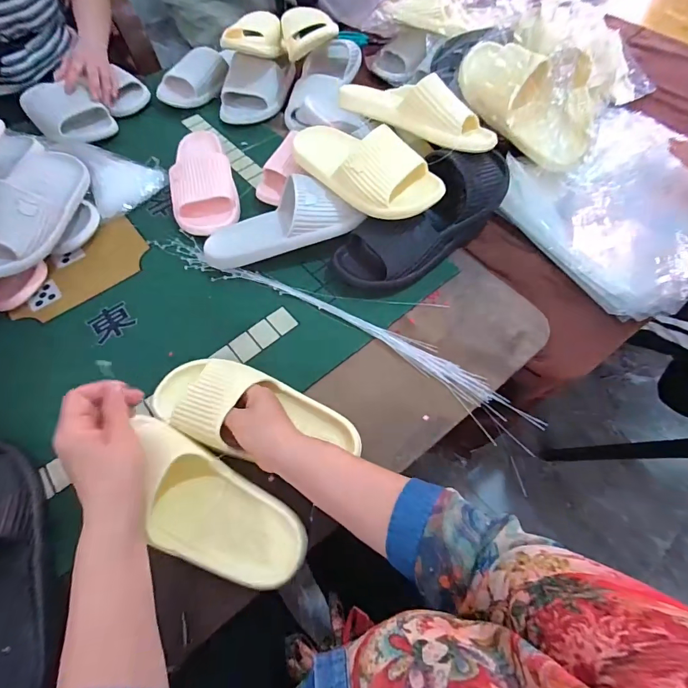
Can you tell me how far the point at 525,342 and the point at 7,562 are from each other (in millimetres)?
606

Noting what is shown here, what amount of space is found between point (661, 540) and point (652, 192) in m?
0.733

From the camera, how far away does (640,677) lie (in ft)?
0.540

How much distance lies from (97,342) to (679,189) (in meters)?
0.910

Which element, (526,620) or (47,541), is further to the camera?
(47,541)

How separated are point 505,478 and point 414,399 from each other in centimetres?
59.2

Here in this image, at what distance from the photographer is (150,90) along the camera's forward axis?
855 millimetres

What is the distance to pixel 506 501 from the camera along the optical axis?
36.13 inches

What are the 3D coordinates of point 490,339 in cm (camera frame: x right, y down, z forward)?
(19.0, -0.7, 51.0)

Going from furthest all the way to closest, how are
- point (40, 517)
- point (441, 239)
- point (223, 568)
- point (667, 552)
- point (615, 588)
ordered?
1. point (667, 552)
2. point (441, 239)
3. point (40, 517)
4. point (223, 568)
5. point (615, 588)

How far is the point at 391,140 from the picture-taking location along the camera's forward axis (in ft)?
1.706

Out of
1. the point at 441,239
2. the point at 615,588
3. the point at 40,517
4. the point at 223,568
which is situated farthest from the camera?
the point at 441,239

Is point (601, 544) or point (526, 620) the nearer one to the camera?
point (526, 620)

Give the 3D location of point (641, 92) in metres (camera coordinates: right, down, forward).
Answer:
(0.634, -0.535, 0.823)

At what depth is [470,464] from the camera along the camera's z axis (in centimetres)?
92.8

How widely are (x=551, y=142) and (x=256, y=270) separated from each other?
51.7 centimetres

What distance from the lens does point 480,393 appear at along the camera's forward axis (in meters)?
0.470

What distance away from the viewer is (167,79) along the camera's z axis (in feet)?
2.661

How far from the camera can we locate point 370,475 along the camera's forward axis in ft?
1.203

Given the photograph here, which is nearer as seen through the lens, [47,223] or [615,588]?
[615,588]

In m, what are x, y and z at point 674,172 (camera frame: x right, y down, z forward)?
(0.537, -0.279, 0.632)

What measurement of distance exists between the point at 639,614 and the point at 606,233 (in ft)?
1.749

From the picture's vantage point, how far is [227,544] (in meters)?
0.381
